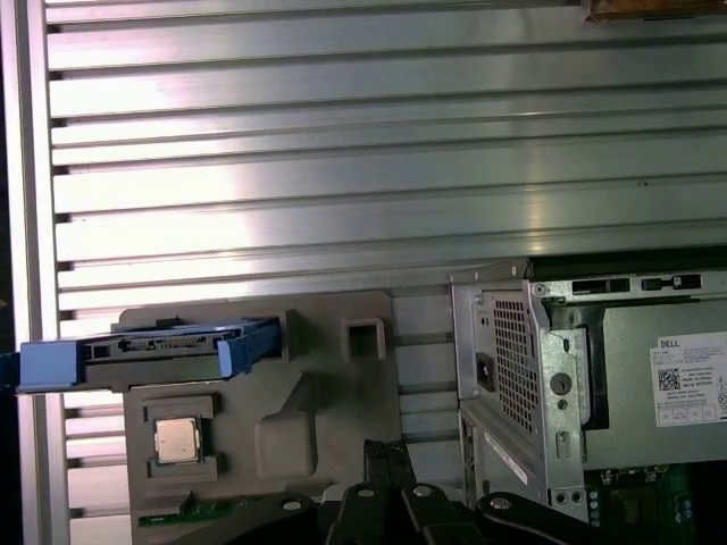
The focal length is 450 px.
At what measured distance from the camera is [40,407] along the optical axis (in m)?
0.360

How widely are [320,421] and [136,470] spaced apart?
0.150 metres

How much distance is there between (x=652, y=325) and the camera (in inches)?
8.33

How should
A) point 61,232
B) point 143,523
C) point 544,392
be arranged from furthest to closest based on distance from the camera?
point 61,232
point 143,523
point 544,392

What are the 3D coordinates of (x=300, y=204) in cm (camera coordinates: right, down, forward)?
(-5.2, -6.0, 37.0)

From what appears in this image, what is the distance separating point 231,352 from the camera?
0.201m

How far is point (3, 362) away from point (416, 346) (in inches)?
10.46

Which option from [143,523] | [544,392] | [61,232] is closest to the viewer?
[544,392]

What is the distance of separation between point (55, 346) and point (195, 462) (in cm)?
17.7

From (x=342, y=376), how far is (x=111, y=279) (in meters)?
0.204

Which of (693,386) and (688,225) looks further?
(688,225)

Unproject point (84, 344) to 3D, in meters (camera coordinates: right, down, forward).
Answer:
(-0.132, 0.032, 0.210)

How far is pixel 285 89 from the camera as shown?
372 mm

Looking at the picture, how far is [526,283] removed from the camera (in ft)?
0.674

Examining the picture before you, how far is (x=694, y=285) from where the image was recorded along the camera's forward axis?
8.00 inches

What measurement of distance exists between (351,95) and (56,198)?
0.258 m

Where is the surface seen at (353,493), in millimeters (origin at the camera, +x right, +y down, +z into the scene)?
(-2, 52, 109)

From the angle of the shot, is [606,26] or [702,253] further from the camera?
[606,26]

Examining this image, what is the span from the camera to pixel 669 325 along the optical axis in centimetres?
21.2

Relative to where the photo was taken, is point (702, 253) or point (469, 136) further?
point (469, 136)

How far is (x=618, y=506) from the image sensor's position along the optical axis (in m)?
0.347

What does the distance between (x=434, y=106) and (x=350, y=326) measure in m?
0.198

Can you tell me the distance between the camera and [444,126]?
374mm
